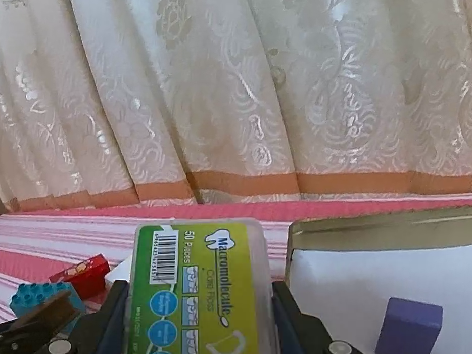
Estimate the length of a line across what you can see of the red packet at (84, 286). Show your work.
Actual size ≈ 3.6 cm
Opposite edges: (75, 265), (90, 298)
Size in pixels = √((90 - 75)² + (298 - 265)²) = 36 px
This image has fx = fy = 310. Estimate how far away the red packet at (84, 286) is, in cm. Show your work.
Depth = focal length × actual size / size in pixels = 310 × 3.6 / 36 = 31.0 cm
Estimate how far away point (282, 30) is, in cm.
31.4
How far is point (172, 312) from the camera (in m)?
0.100
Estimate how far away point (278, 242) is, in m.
0.327
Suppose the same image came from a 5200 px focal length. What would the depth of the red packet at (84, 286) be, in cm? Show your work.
Depth = focal length × actual size / size in pixels = 5200 × 3.6 / 36 = 520.0 cm
